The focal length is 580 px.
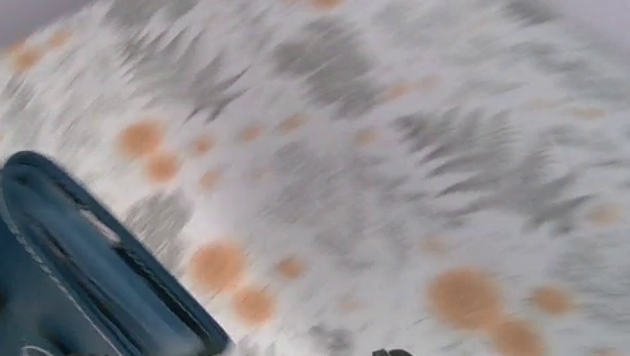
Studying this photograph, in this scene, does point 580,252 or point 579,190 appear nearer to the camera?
point 580,252

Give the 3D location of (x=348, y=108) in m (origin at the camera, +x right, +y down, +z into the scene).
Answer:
(0.027, -0.060, 0.507)

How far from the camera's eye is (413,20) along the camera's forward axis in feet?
1.863

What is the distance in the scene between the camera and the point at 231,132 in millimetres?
495

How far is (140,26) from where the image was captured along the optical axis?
57.7 centimetres

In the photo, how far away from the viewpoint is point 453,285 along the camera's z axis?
16.28 inches

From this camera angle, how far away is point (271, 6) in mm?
588

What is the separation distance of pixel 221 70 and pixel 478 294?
0.970 feet

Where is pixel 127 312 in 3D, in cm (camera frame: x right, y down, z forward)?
(-4.9, 3.5, 14.5)

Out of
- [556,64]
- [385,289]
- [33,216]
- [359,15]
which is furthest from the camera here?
[359,15]

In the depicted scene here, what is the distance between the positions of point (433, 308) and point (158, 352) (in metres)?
0.284

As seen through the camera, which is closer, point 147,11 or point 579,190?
point 579,190

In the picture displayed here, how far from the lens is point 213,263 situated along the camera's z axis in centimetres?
42.3

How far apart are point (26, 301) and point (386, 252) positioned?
0.303m

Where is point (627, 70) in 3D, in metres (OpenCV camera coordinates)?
(0.259, -0.090, 0.523)

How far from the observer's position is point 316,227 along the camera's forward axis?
44.0cm

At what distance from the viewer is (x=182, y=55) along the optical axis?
55.1 cm

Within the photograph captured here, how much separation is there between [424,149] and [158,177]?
0.217 metres

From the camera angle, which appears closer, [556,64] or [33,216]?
[33,216]

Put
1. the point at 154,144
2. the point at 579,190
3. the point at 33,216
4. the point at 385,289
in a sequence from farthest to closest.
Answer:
1. the point at 154,144
2. the point at 579,190
3. the point at 385,289
4. the point at 33,216

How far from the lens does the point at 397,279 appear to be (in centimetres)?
41.6

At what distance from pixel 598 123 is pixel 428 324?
224mm

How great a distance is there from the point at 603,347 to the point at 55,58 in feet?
1.713
